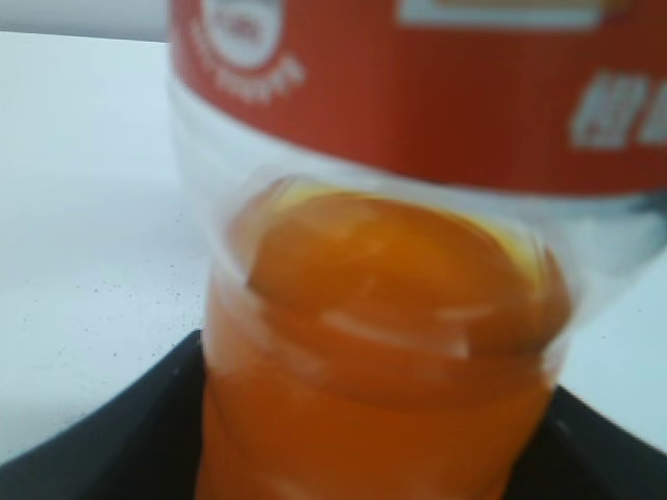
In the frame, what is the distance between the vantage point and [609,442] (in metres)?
0.073

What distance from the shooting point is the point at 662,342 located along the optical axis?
190mm

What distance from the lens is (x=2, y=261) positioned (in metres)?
0.194

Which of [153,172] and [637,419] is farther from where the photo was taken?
[153,172]

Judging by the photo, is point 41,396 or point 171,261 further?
point 171,261

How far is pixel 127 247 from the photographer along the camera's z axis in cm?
20.7

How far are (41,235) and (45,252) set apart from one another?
0.012 metres

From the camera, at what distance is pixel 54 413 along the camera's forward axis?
14.5 cm

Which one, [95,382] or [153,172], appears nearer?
[95,382]

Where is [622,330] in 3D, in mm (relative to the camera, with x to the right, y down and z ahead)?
(108, 37, 193)

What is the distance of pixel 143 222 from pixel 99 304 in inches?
2.02

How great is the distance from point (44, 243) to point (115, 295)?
45 mm

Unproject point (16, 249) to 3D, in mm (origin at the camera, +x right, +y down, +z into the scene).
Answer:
(-123, 6, 200)

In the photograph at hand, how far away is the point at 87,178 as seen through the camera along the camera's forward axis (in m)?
0.246

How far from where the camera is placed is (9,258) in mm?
196

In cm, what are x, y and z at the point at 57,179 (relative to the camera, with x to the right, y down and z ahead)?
(-13.0, -2.5, 24.3)

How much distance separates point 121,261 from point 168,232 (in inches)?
0.98

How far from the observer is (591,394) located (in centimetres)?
16.7

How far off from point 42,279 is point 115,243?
3.0 centimetres

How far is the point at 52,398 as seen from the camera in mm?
149
